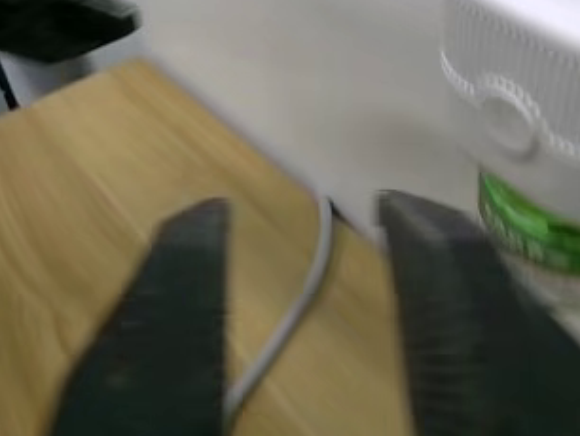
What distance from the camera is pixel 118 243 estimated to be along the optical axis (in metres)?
0.476

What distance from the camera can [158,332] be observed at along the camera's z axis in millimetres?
74

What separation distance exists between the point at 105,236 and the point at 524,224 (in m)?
0.361

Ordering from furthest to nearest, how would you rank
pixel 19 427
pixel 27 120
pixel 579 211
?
pixel 27 120 > pixel 19 427 > pixel 579 211

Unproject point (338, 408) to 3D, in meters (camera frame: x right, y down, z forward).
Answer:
(0.022, 0.091, 0.365)

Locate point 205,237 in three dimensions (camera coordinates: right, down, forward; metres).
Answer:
(-0.010, 0.002, 0.088)

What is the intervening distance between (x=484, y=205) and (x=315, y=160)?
32.9cm

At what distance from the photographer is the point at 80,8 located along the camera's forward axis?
16.8 centimetres

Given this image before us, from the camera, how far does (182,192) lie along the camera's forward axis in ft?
1.654

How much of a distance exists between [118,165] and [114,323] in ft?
1.574

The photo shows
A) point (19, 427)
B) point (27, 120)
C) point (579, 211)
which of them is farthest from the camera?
point (27, 120)

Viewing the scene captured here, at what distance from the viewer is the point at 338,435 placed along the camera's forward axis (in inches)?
13.98

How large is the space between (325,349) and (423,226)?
0.310 metres

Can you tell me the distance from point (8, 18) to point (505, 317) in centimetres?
15.2

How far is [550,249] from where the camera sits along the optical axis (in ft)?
0.551

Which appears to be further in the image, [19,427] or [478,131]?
[19,427]

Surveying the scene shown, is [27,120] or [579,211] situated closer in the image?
[579,211]

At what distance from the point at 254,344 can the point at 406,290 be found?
0.317 meters

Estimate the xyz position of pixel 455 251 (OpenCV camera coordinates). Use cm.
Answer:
(1.8, 0.4, 8.2)

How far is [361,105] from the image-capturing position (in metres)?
0.423

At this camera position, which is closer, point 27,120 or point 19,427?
point 19,427

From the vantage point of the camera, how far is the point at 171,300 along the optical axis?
78 mm

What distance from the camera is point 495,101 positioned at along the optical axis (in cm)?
14.7
